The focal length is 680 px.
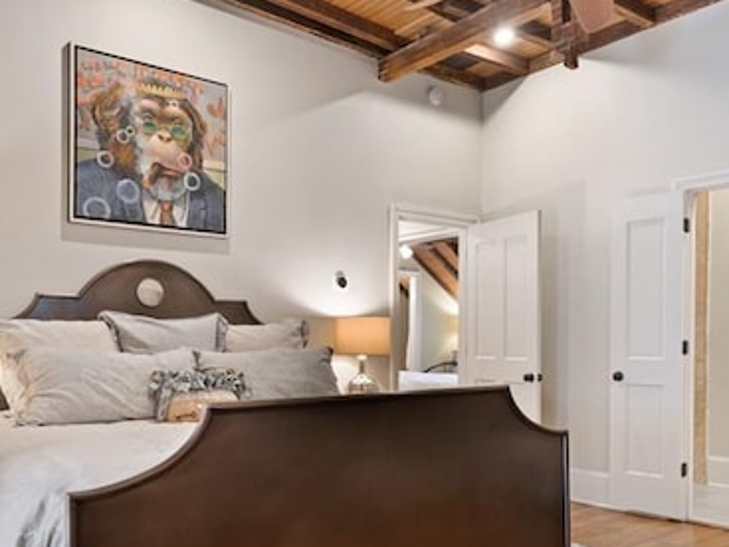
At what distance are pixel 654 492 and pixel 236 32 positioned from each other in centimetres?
405

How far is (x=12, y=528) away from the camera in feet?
6.00

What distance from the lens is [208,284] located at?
4189mm

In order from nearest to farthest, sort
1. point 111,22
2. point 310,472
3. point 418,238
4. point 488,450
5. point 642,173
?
1. point 310,472
2. point 488,450
3. point 111,22
4. point 642,173
5. point 418,238

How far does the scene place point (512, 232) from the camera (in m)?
5.36

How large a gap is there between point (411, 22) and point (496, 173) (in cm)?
146

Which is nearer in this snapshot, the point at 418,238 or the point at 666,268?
the point at 666,268

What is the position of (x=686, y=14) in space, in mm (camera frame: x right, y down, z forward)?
(2069, -1654, 4744)

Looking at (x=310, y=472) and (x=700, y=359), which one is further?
(x=700, y=359)

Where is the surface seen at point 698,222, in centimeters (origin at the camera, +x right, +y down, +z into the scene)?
(258, -37, 557)

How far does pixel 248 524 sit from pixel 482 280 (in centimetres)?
405

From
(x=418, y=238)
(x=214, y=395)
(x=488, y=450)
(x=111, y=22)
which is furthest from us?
(x=418, y=238)

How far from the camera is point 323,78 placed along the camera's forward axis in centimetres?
495

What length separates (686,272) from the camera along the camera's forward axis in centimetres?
454

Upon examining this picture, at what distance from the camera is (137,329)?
11.5 ft

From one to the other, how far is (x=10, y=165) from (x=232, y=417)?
2.48m

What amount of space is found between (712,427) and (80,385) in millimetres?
4952

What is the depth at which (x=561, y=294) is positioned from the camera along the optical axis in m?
5.26

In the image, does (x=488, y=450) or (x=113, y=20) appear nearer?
(x=488, y=450)

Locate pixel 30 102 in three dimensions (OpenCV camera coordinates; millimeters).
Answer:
(-1784, -908, 3614)

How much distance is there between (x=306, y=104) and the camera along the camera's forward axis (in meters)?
4.84

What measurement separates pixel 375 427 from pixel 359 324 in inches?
95.6

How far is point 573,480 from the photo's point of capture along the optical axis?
16.6ft
